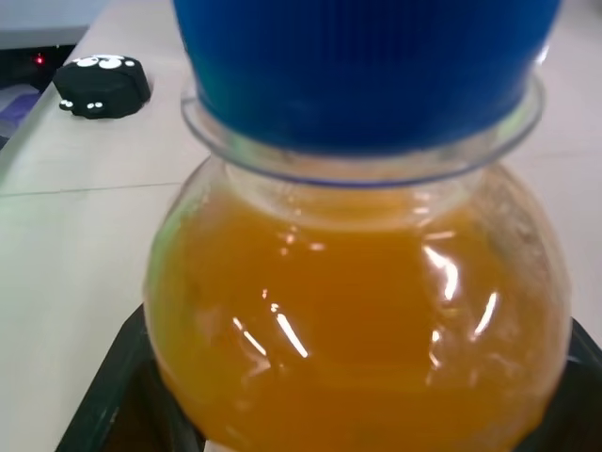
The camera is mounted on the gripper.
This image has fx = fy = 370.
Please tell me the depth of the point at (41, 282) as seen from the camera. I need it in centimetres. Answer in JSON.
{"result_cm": 19.5}

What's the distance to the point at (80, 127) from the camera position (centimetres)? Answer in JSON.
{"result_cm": 29.4}

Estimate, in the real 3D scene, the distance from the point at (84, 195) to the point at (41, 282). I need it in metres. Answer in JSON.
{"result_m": 0.069}

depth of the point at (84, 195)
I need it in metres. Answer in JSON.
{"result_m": 0.241}

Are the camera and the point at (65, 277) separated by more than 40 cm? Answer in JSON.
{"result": false}

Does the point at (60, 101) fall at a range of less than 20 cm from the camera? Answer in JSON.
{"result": false}

